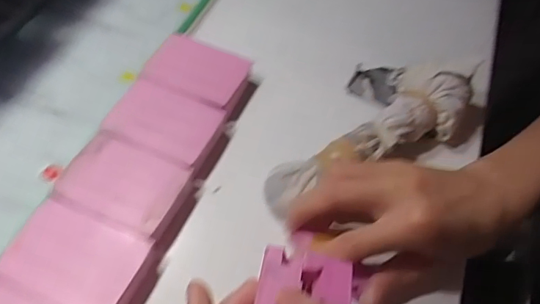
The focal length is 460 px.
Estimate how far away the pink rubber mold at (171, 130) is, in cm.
33.6
